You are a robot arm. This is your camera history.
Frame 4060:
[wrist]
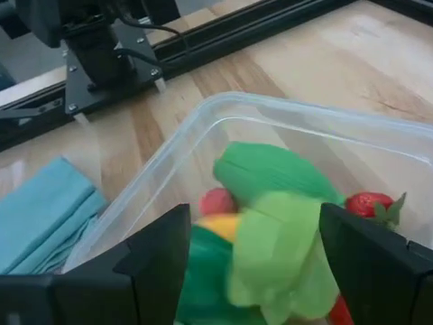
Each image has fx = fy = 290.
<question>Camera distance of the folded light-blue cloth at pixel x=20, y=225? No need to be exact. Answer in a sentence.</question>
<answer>In camera coordinates, the folded light-blue cloth at pixel x=20, y=225 has a depth of 26 centimetres.</answer>
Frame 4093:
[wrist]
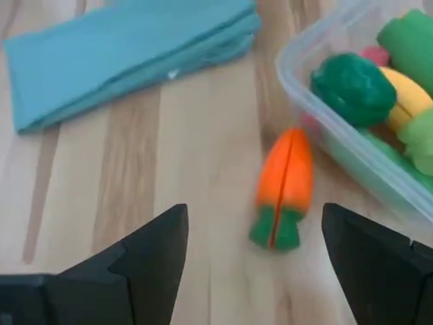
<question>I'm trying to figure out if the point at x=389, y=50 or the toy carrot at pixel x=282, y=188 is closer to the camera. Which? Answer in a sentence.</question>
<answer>Looking at the point at x=389, y=50 and the toy carrot at pixel x=282, y=188, the camera sits closer to the toy carrot at pixel x=282, y=188.</answer>
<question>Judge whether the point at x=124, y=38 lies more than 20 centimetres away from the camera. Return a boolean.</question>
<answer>True</answer>
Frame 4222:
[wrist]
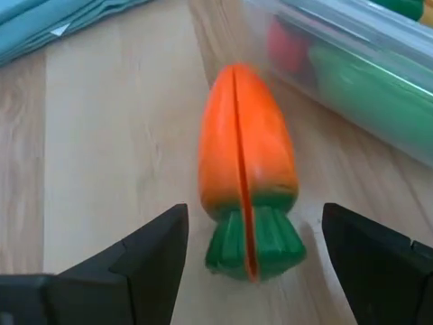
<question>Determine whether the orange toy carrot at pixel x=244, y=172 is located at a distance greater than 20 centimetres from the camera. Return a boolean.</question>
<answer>False</answer>
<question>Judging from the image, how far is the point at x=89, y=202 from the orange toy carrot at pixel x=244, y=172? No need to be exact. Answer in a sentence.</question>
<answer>The estimated distance from the orange toy carrot at pixel x=244, y=172 to the point at x=89, y=202 is 8 centimetres.</answer>
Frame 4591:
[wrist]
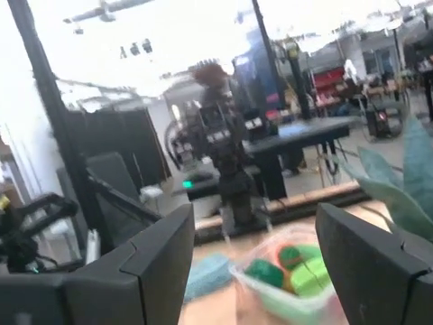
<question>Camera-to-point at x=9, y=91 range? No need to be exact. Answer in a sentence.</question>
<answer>The camera is separated from the point at x=9, y=91 by 357 centimetres.</answer>
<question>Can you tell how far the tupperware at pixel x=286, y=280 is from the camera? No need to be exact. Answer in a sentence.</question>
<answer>From the viewpoint of this photo, the tupperware at pixel x=286, y=280 is 42 centimetres away.</answer>
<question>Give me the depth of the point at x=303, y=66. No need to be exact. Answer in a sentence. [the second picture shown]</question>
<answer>From where the picture was taken, the point at x=303, y=66 is about 20 centimetres away.</answer>
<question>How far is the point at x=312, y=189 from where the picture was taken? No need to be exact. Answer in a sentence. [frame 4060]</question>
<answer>Seen from the camera, the point at x=312, y=189 lies at a depth of 19 centimetres.</answer>
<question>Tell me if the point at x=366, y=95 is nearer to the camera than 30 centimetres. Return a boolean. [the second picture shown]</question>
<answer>True</answer>
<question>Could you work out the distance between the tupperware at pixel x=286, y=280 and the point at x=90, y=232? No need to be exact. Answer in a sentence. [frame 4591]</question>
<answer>Going straight from the tupperware at pixel x=286, y=280 to the point at x=90, y=232 covers 52 centimetres.</answer>
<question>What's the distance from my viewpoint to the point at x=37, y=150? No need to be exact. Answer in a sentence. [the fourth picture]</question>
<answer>The range from the camera to the point at x=37, y=150 is 372 centimetres.</answer>
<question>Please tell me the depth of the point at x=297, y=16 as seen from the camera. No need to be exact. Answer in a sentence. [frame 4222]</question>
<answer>In camera coordinates, the point at x=297, y=16 has a depth of 9 centimetres.</answer>
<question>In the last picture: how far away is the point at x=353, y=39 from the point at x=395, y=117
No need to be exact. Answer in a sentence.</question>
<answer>The 3D distance between the point at x=395, y=117 and the point at x=353, y=39 comes to 151 centimetres.</answer>
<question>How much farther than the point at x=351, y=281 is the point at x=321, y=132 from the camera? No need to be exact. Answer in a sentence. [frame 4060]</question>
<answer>Behind the point at x=351, y=281, at a greater camera distance, sits the point at x=321, y=132, by 11 centimetres.</answer>
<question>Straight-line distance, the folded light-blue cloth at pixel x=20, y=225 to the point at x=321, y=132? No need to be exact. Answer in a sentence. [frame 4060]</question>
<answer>Measured point to point, the folded light-blue cloth at pixel x=20, y=225 and the point at x=321, y=132 are 26 centimetres apart.</answer>
